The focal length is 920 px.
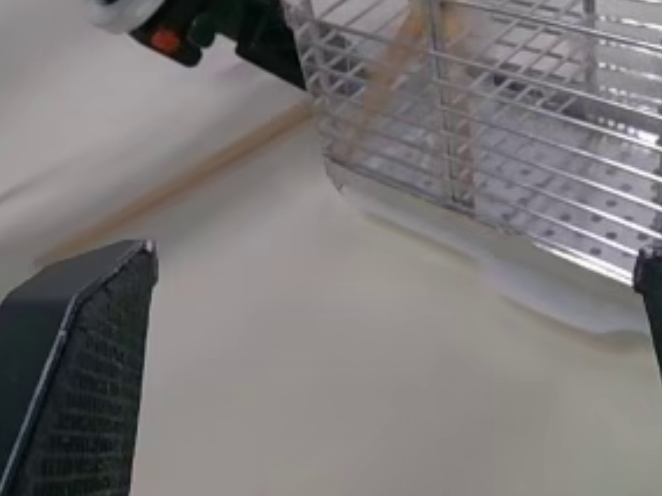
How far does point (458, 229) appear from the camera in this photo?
33.5cm

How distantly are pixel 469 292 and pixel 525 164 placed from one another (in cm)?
5.1

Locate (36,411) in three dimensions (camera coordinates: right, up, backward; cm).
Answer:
(-2.1, -1.2, -6.5)

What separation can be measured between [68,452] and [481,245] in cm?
27.0

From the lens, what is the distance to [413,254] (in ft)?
1.119

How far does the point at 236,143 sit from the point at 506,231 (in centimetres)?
14.6

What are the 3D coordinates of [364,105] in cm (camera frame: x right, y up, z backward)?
(1.2, 5.3, -34.3)

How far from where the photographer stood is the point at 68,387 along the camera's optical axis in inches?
2.75

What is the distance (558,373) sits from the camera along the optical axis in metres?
0.290

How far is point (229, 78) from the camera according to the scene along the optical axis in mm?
456

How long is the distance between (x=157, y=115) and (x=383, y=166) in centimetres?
13.6

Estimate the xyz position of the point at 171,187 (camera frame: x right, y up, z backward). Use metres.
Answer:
(-0.070, 0.026, -0.397)

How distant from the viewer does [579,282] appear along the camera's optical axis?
0.992 ft

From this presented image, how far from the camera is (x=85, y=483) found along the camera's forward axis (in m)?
0.072

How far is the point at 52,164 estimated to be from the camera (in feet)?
1.400

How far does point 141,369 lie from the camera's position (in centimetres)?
9.3

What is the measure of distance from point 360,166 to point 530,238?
3.21 inches
